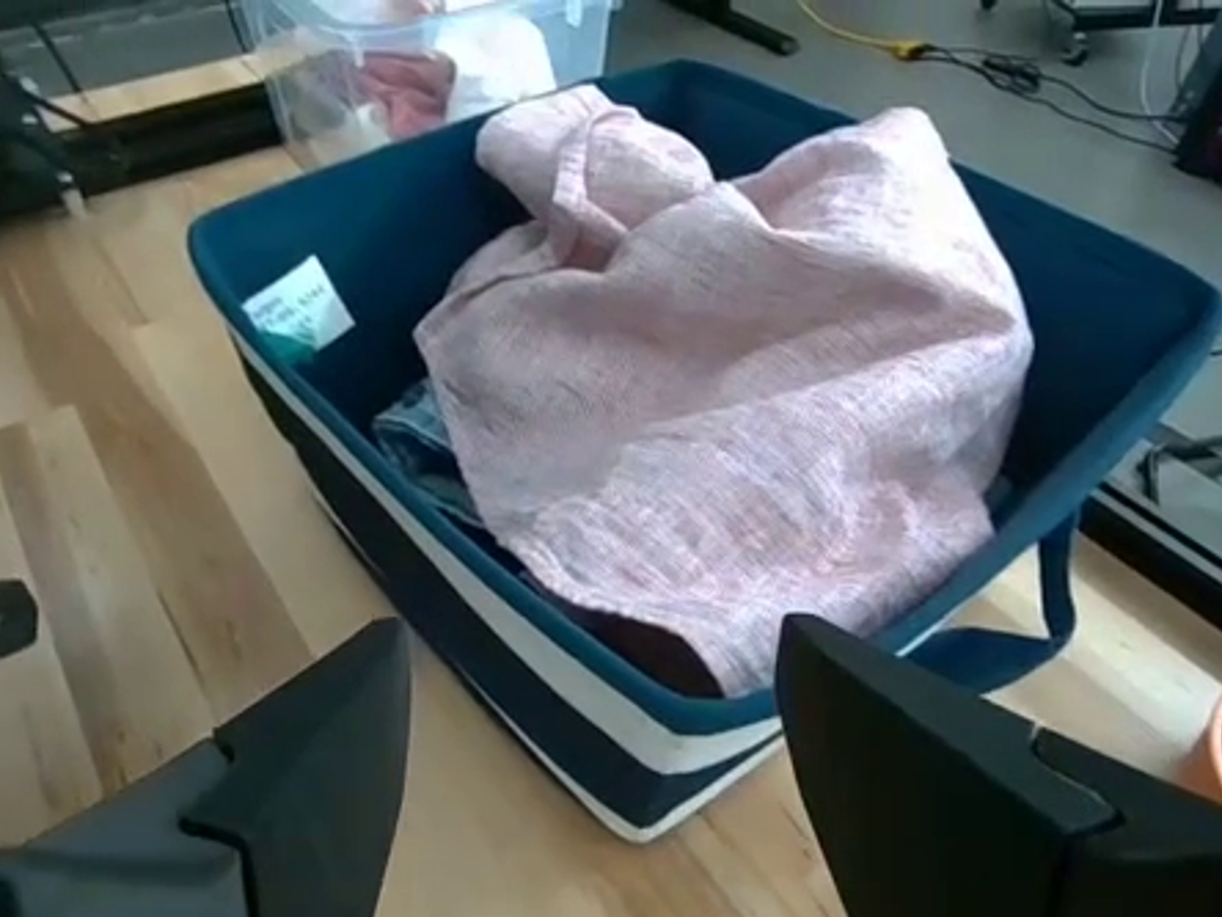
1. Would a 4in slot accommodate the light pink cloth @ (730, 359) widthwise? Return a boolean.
False
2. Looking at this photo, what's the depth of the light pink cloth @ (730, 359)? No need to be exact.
12in
